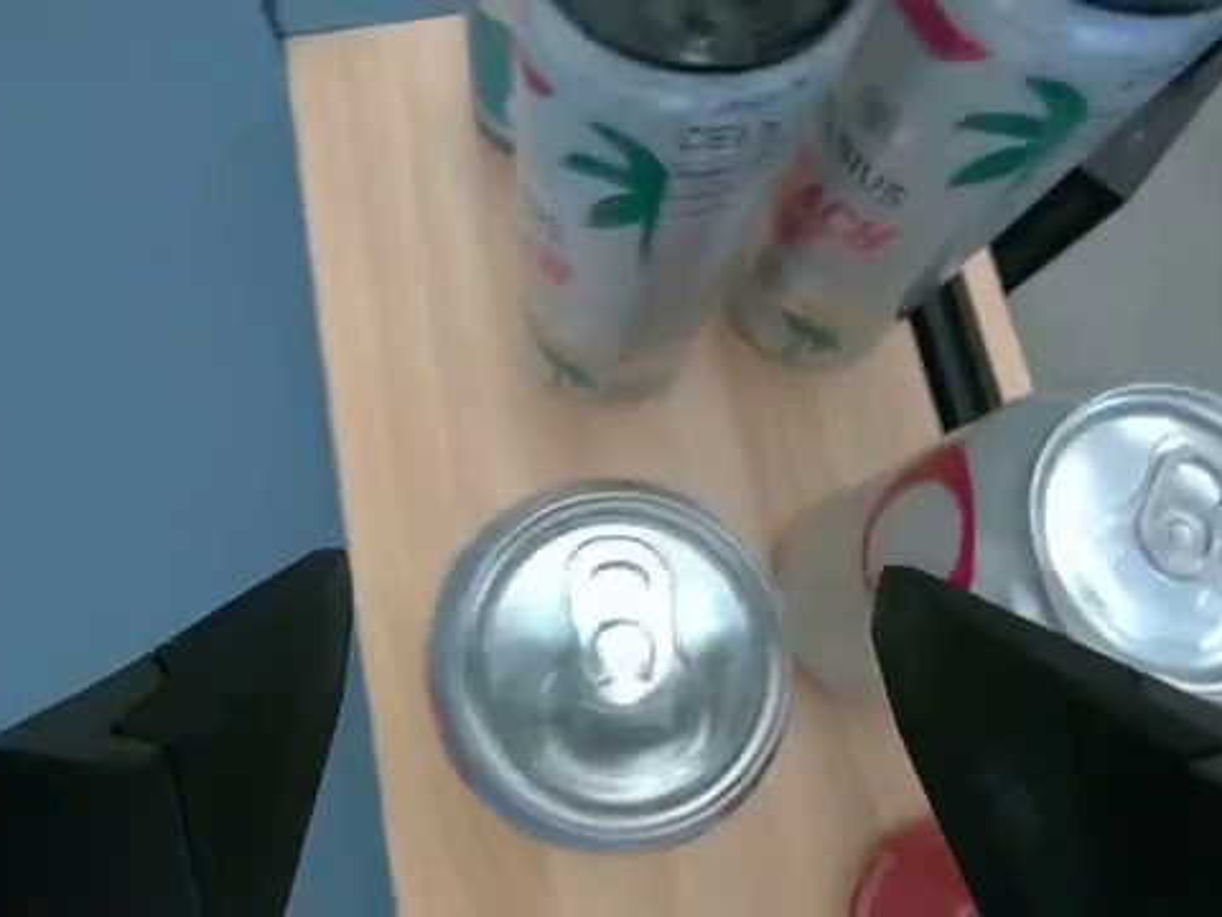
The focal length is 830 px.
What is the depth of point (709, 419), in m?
0.264
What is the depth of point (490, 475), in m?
0.258
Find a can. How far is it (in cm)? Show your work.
Pixel: (607, 650)
Endpoints: (609, 482), (609, 849)
Size in pixels = 849 - 482 = 367 px
Physical size ≈ 5.6 cm
Distance from the camera = focal length × physical size / size in pixels = 830 × 5.6 / 367 = 12.7 cm
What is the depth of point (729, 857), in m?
0.233
